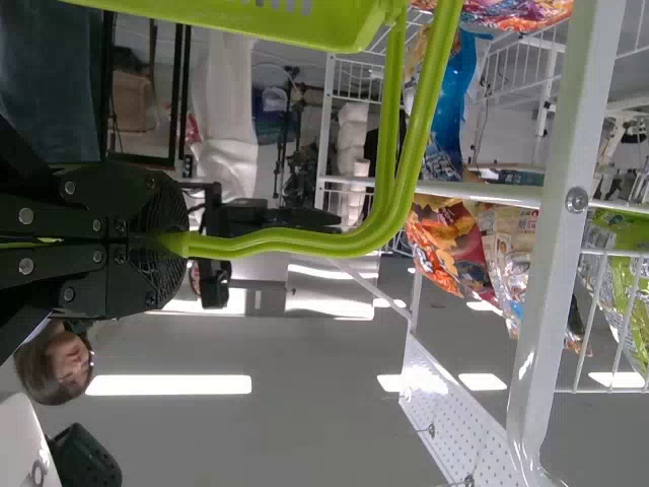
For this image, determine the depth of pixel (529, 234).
~19.0 inches.

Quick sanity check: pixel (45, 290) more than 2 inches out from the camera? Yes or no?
Yes.

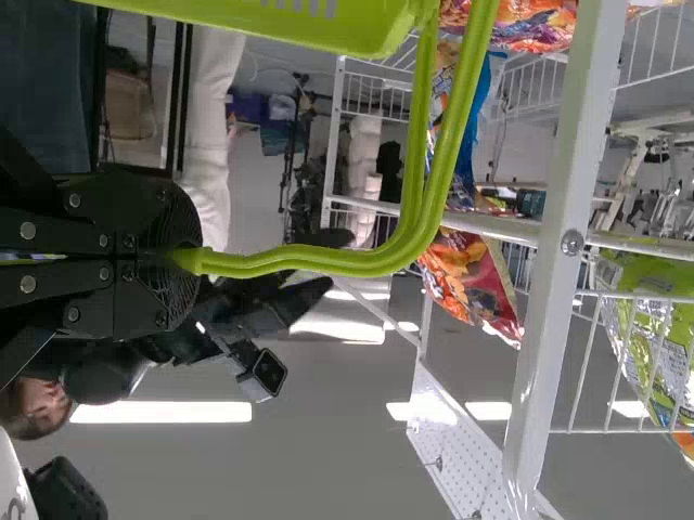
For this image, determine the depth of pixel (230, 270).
~6.5 inches.

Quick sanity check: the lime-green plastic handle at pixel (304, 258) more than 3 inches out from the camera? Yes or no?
Yes.

